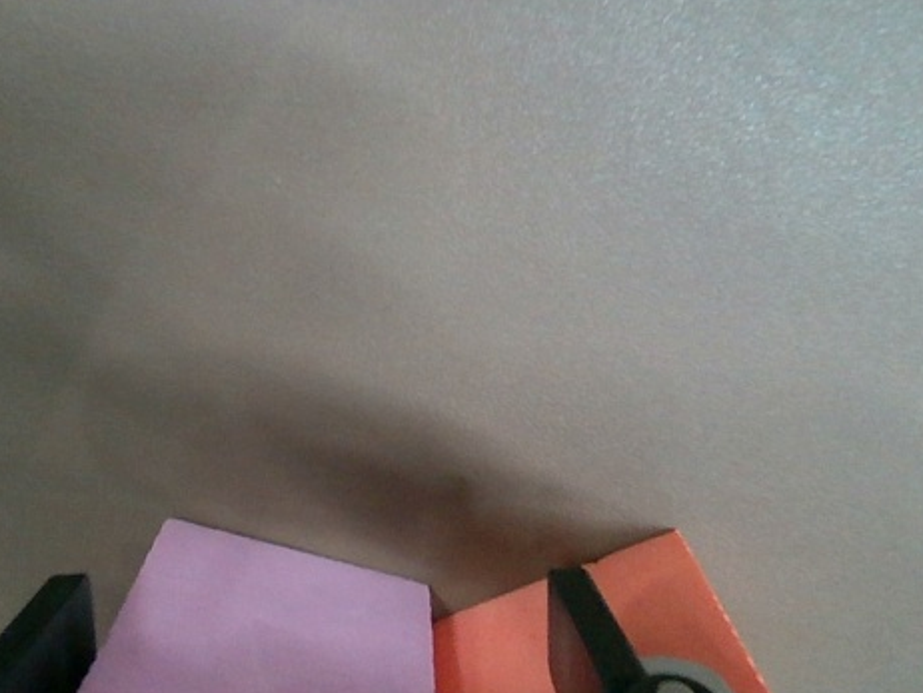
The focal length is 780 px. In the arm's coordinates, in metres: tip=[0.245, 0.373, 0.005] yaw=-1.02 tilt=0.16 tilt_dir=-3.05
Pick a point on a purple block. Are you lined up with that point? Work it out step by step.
Purple block: pixel (256, 658)
Spot straight below the gripper: (323, 582)
Gap right in the picture ≈ -0.009 m
Gap up in the picture ≈ 0.000 m
Picture right, in the arm's axes = (cos(yaw), sin(yaw)) = (cos(-1.02), sin(-1.02)) = (0.523, -0.852)
Picture up, in the arm's axes = (-sin(yaw), cos(yaw)) = (0.852, 0.523)
Move = gap right × picture right + gap up × picture up = -0.009 × (0.523, -0.852) + 0.000 × (0.852, 0.523) = (-0.005, 0.008) m
Goal = tip + move = (0.245, 0.373) + (-0.005, 0.008) = (0.240, 0.381) m
Length of the move = √((-0.005)² + 0.008²) = 0.009 m
Lined up (within 0.02 m)? 0.009 < 0.02, so yes
